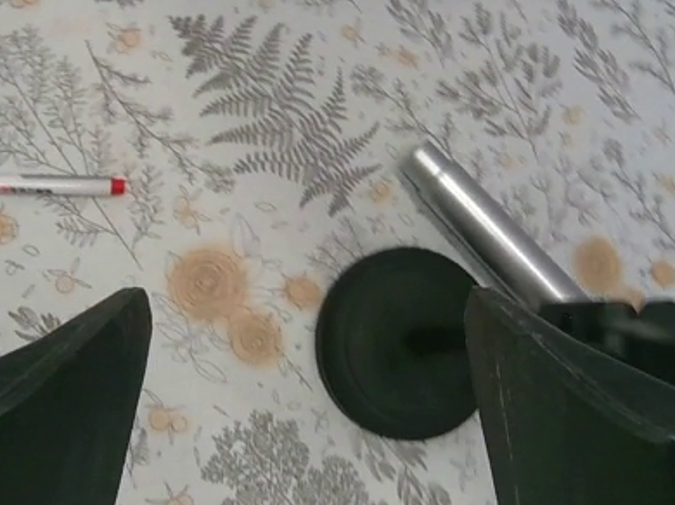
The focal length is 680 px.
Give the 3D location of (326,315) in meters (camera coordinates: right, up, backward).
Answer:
(-0.007, -0.036, -0.398)

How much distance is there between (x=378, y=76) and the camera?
44.2cm

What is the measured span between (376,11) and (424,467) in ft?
0.961

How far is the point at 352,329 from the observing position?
39.4 centimetres

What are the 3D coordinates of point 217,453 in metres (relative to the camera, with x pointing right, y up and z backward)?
(-0.066, -0.110, -0.376)

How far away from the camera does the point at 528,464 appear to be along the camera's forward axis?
11.4 centimetres

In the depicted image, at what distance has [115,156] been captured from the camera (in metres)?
0.382

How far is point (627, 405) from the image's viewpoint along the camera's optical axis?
8.9 cm

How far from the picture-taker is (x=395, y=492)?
0.404m

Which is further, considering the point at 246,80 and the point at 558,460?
the point at 246,80

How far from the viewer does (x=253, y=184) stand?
15.94 inches

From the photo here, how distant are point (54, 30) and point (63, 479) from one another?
0.346 meters

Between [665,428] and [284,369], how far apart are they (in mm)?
325

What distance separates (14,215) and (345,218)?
18.9 cm

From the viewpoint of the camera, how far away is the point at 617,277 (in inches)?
18.72

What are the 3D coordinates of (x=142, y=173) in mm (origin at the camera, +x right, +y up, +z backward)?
(-112, 45, -385)

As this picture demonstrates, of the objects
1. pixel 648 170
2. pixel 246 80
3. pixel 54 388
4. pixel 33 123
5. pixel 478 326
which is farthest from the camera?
pixel 648 170

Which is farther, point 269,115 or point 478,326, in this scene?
point 269,115

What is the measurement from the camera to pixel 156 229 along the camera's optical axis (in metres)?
0.384

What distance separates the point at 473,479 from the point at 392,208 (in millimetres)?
172

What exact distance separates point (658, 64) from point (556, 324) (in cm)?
35.0

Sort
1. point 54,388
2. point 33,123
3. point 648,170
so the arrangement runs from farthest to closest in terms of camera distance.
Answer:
point 648,170 → point 33,123 → point 54,388

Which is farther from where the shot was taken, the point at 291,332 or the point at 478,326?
the point at 291,332
